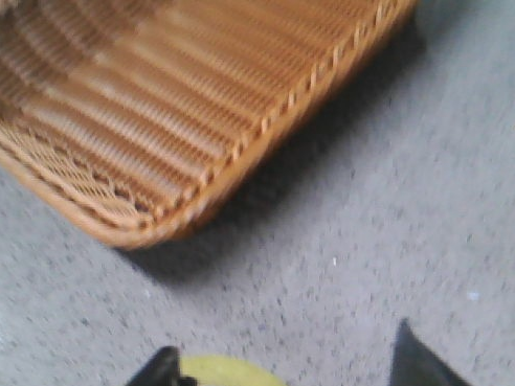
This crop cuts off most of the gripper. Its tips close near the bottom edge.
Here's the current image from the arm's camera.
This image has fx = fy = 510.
[request] Camera view: the yellow tape near (234, 376) left or right of the gripper?
A) right B) left
[reply] B
[request] how much further does the gripper need to advance to be level with the yellow tape near (234, 376)
A) 140 mm B) 88 mm
[reply] B
